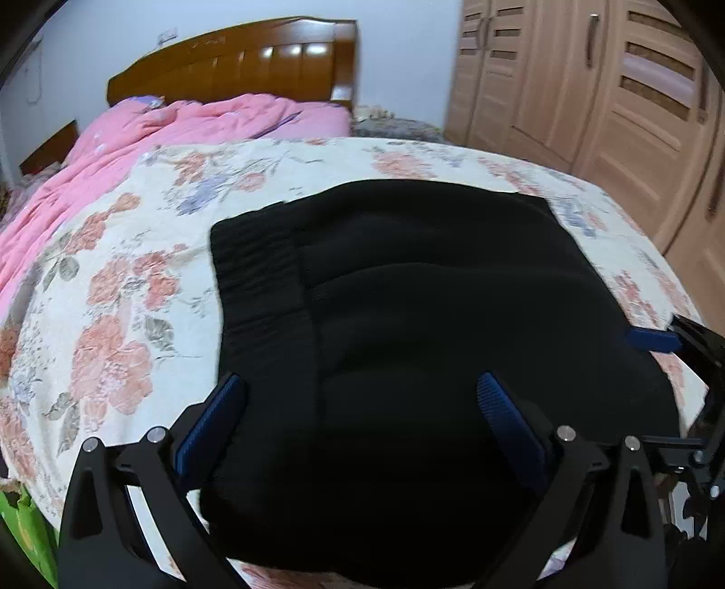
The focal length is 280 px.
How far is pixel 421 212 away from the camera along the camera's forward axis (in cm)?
16.1

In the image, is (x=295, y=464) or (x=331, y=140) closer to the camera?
(x=295, y=464)

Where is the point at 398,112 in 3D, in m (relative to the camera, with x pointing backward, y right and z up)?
(-1.493, 0.232, 1.190)

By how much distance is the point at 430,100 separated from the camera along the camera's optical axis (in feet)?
4.671

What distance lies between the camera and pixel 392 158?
1.245 ft

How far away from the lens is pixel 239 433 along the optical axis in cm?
9.0

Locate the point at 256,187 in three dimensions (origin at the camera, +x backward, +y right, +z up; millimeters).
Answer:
(-309, -129, 136)

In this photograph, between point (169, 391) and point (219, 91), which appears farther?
point (219, 91)

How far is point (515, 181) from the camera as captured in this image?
1.247 ft

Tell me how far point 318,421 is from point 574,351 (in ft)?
0.458

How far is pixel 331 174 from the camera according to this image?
0.331 meters

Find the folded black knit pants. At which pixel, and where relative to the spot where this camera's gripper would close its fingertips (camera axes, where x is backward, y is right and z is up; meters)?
(431, 317), offset (0.010, 0.031, 0.026)

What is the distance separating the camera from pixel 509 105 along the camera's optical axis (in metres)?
0.821

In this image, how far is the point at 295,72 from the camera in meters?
1.132

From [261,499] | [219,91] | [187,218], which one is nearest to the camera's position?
[261,499]

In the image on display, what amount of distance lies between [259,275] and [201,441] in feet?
0.264

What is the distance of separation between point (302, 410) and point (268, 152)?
1.382 feet

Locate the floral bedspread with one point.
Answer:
(113, 317)

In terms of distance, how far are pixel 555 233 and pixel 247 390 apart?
24.6 centimetres
